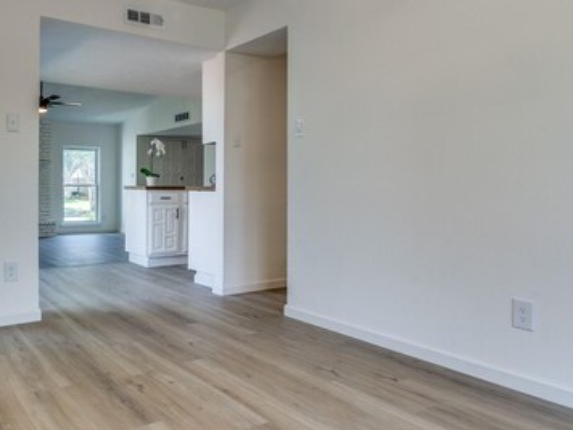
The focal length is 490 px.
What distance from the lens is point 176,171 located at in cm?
1028

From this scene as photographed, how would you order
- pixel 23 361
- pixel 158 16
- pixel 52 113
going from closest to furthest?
pixel 23 361 < pixel 158 16 < pixel 52 113

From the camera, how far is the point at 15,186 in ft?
10.2

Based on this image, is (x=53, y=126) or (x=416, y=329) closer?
(x=416, y=329)

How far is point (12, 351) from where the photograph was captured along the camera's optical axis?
2648mm

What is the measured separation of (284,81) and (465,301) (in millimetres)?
2751

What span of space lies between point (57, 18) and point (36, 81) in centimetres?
49

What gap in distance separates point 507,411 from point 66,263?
5.05 meters

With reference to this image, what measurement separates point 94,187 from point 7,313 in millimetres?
7888

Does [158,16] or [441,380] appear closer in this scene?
[441,380]

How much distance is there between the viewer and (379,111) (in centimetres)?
309

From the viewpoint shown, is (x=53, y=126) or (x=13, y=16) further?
(x=53, y=126)

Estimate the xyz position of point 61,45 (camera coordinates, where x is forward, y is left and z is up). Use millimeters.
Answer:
(4041, 2027, 1526)

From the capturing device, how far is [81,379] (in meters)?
2.33

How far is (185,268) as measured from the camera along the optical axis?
575cm

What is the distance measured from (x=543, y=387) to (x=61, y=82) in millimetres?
5804

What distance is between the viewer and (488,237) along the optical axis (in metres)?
2.64

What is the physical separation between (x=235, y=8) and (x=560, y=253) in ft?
10.0

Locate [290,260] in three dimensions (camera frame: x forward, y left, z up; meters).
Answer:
(3.73, 0.00, -0.33)

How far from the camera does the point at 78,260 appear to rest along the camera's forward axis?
6062 millimetres

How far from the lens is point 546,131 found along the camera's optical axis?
7.94 ft

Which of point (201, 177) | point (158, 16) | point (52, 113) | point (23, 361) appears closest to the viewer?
point (23, 361)

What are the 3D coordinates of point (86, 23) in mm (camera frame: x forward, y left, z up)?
(3386, 1508, 1441)
